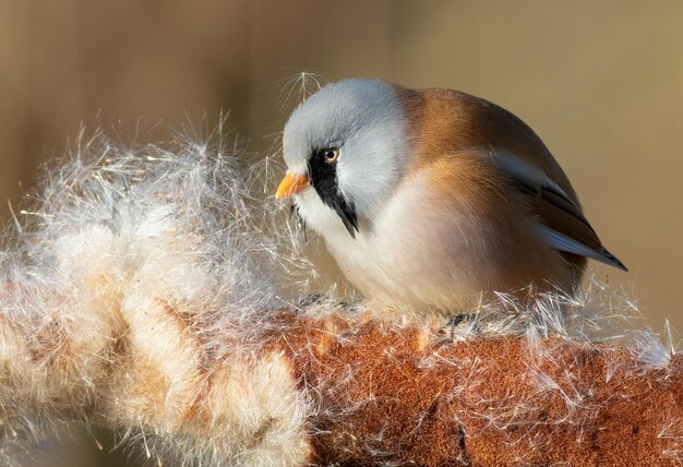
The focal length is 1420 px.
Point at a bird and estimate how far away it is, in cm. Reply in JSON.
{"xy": [432, 196], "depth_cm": 26.1}
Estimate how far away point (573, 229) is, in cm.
29.0
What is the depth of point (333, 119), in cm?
25.8
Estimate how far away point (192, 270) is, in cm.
22.4
